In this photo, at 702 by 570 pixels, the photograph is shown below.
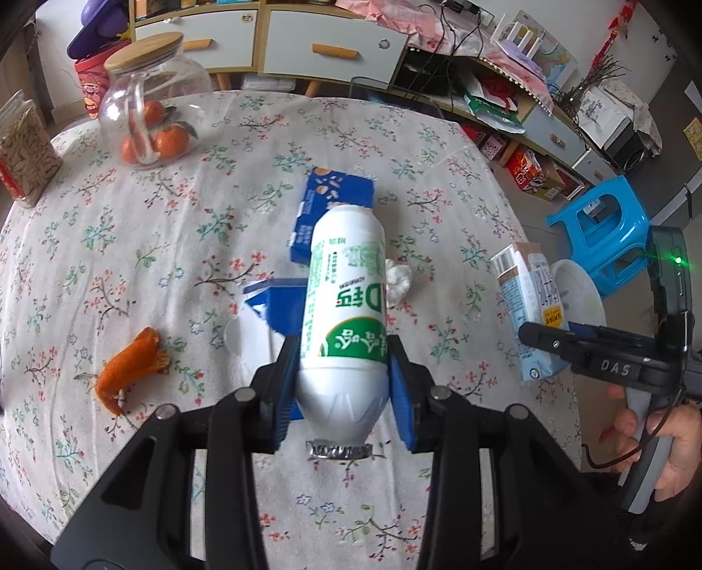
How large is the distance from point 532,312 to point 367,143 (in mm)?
261

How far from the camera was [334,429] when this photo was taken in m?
0.084

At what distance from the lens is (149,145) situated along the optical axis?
16.2 cm

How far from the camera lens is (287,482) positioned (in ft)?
0.460

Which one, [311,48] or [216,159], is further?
[311,48]

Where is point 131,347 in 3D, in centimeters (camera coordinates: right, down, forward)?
(-13.9, 4.7, 13.4)

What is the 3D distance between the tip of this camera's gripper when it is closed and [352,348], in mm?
38

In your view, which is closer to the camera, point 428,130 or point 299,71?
point 428,130

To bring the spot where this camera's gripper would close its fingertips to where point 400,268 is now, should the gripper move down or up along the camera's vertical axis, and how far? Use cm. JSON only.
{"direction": "up", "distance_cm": 4.1}

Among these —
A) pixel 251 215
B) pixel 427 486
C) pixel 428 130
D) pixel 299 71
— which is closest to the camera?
pixel 427 486

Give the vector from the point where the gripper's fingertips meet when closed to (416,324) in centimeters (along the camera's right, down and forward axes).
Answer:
(6.3, 0.6, 8.4)

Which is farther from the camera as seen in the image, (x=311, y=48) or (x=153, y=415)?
(x=311, y=48)

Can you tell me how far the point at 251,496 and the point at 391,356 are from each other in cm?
7.4

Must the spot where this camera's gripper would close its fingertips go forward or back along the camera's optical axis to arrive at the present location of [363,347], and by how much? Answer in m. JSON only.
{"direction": "back", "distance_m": 0.035}

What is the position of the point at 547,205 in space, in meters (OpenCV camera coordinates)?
(1.016, -0.345, 1.006)

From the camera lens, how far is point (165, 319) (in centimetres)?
16.5

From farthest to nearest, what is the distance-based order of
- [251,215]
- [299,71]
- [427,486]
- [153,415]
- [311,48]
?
[299,71], [311,48], [251,215], [427,486], [153,415]

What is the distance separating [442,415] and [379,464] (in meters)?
0.129

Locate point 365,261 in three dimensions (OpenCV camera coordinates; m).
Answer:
(0.010, -0.006, 0.111)

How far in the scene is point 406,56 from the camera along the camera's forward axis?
56.8 cm

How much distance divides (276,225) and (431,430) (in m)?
0.199

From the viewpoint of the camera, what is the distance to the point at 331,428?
0.084 meters

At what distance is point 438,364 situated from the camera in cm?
20.3

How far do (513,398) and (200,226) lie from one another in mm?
326

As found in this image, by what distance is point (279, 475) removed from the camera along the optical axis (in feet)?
0.462

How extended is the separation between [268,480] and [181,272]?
0.541 feet

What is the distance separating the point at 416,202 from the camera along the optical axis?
0.277m
